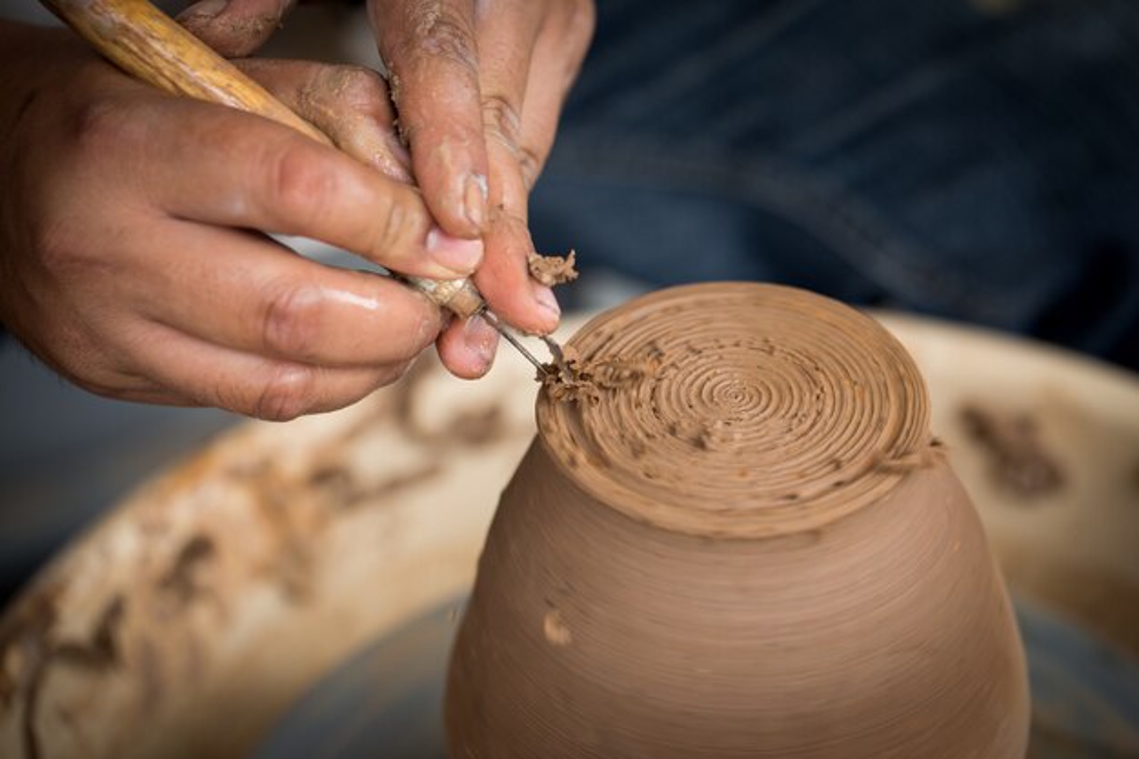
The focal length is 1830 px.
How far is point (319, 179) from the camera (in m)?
0.375
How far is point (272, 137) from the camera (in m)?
0.379
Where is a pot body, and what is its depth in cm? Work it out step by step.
Location: (735, 634)
Edge pixels: (463, 634), (1019, 645)
Size in pixels = sqrt((1019 - 463)^2 + (645 - 634)^2) = 556 px
Real size: about 12.0 cm
Depth = focal length * real size / size in pixels = 1830 * 12.0 / 556 = 39.5 cm
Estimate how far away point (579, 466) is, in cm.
39.7
